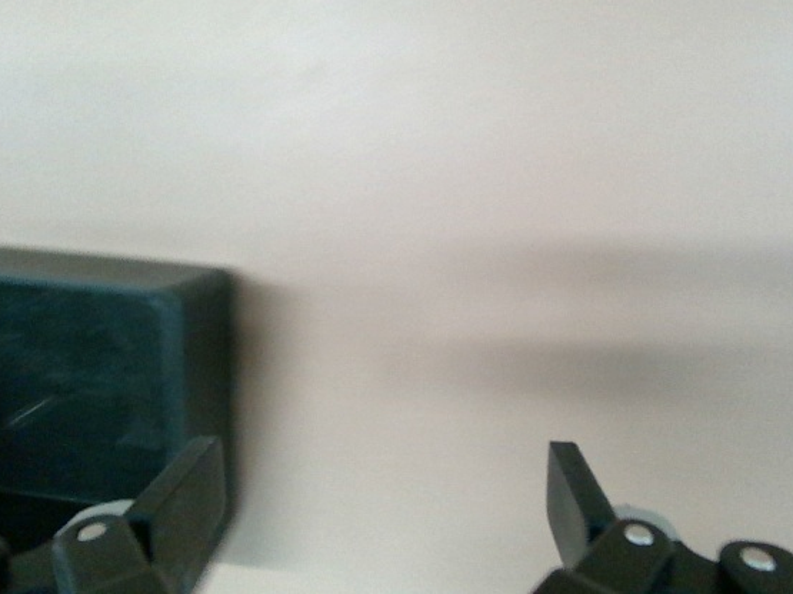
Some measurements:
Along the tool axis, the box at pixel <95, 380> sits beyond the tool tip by 25 cm.
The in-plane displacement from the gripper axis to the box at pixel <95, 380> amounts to 24 cm to the left and 7 cm down.
